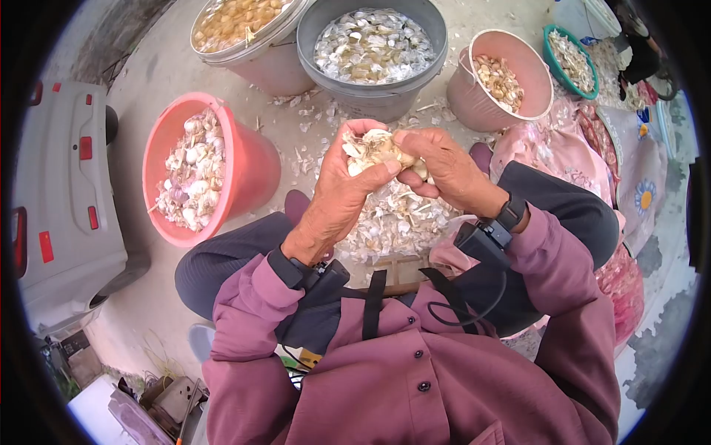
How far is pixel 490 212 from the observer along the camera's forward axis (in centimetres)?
20.9

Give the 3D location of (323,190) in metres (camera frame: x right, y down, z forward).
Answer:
(-0.034, -0.023, 0.221)

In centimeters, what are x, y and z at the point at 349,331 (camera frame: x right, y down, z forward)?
(-1.5, 20.5, 36.1)

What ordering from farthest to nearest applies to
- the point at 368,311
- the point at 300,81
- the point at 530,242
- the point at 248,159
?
the point at 300,81 > the point at 248,159 > the point at 368,311 > the point at 530,242

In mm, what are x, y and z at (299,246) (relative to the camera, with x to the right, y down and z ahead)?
(-63, 35, 236)

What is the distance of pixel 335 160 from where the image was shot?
0.222 meters

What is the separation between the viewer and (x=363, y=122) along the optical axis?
229 mm

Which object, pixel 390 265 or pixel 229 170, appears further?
pixel 390 265

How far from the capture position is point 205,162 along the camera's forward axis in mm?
428

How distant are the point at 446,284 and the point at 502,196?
0.885 feet

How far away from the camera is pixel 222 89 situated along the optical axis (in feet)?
2.153

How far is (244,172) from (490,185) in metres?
0.457

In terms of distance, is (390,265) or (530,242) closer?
(530,242)

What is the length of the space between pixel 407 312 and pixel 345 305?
0.352ft

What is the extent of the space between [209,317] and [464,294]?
435mm

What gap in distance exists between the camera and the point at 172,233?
16.57 inches

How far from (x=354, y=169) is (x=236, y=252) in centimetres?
23.2

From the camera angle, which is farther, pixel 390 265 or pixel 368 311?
pixel 390 265

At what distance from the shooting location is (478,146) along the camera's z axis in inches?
23.90

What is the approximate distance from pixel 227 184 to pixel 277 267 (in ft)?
0.815

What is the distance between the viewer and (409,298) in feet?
1.145

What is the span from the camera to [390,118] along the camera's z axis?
618mm

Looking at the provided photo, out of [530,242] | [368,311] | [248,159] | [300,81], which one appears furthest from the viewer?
[300,81]
